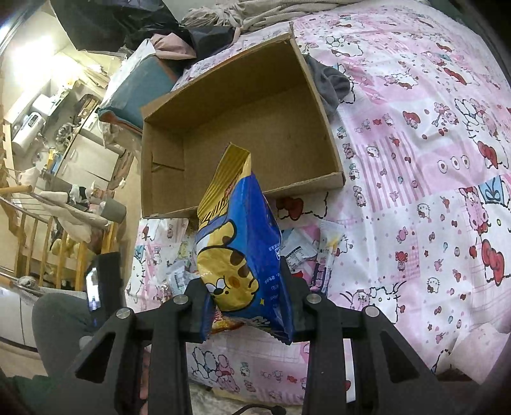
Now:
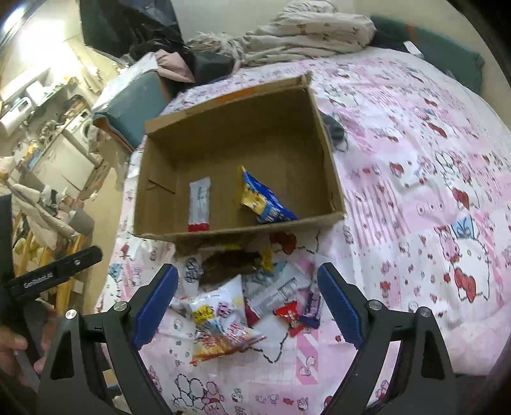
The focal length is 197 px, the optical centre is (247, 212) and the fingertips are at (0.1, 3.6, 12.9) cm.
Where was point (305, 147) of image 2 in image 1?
[303, 104]
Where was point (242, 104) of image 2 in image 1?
[226, 70]
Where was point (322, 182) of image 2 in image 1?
[322, 140]
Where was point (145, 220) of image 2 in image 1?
[153, 201]
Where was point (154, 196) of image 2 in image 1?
[160, 176]
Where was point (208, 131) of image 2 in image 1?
[202, 104]
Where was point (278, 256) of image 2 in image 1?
[284, 223]
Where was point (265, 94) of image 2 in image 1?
[246, 55]
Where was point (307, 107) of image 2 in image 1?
[294, 61]
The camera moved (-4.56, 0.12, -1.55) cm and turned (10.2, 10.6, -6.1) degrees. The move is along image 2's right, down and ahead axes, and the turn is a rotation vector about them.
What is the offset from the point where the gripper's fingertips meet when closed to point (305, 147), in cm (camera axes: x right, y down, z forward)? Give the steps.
Match in image 1: (303, 104)
Lens distortion: too large to triangulate
Estimated depth ≈ 30.4 cm
Right of the camera ≈ 9.6 cm
Down from the camera ≈ -10.7 cm
Offset = (right, down, depth) - fingertips = (9.6, -10.7, 30.4) - (0.1, 3.6, 12.9) = (9.5, -14.3, 17.5) cm
If I closed now, would that point be between the fingertips? no
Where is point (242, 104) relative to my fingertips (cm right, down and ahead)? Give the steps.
Match in image 1: (226, 70)
Lens distortion: noticeable, but triangulation still works here
Without the rotation = (226, 70) rotated by (-10.2, -10.6, 6.1) degrees = (205, 111)
Disparity in x = 205 - 242 = -37 px
Pixels from centre = 205 - 247 = -42 px
Depth = (focal length × move right - pixels from centre × move ahead) / disparity = (197 × (-4.56) - (-42) × (-1.55)) / (-37) = (-898.32 - 65.1) / (-37) = -963.42 / (-37) = 26.0 cm
Right of the camera ≈ -0.7 cm
Down from the camera ≈ -15.9 cm
Offset = (right, down, depth) - fingertips = (-0.7, -15.9, 26.0) - (0.1, 3.6, 12.9) = (-0.8, -19.5, 13.1) cm
If I closed now, would that point be between the fingertips? no
